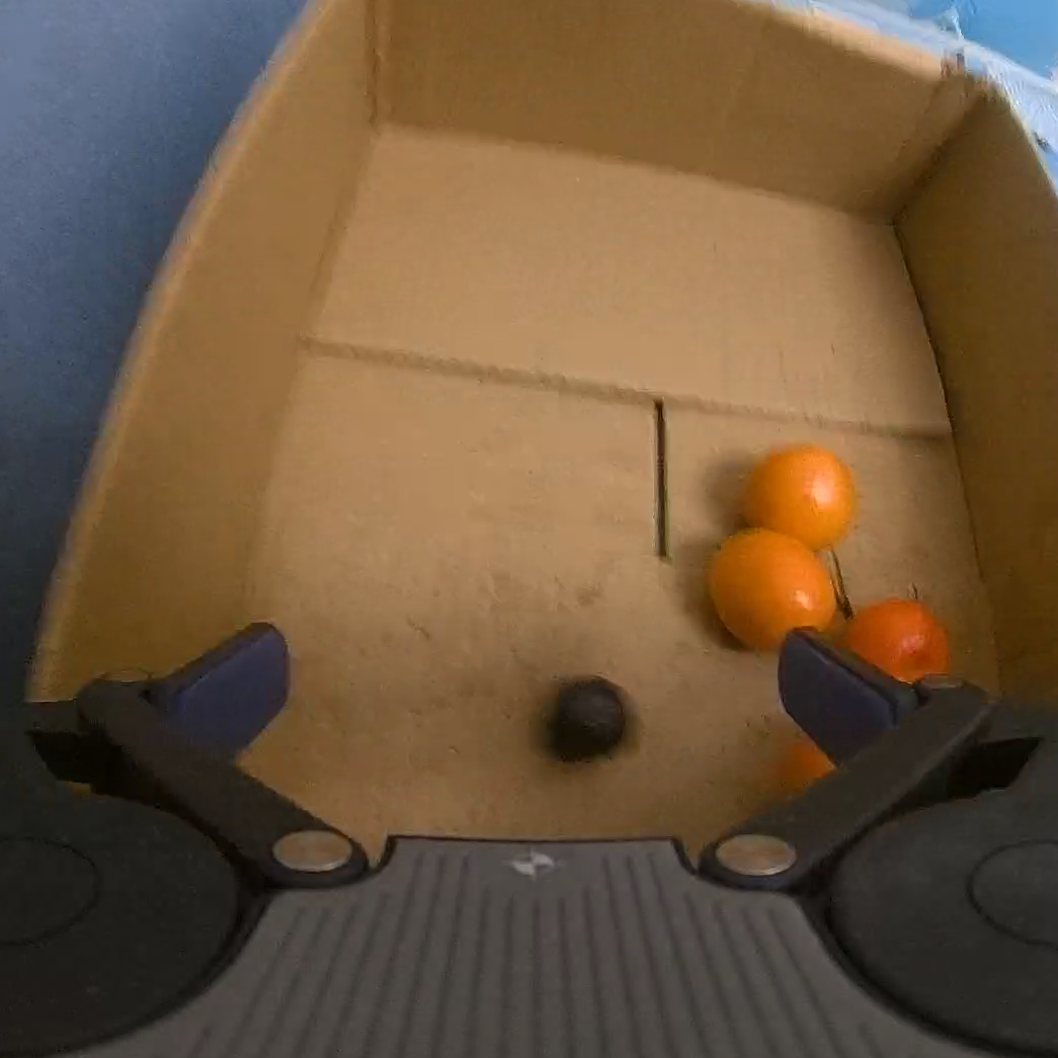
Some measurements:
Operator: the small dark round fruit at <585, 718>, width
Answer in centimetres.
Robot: 2.7 cm
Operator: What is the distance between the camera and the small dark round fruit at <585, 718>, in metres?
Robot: 0.206 m
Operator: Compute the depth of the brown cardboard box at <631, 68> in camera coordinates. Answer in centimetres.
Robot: 29.2 cm
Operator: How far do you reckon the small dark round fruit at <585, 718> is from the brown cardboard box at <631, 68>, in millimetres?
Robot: 257 mm
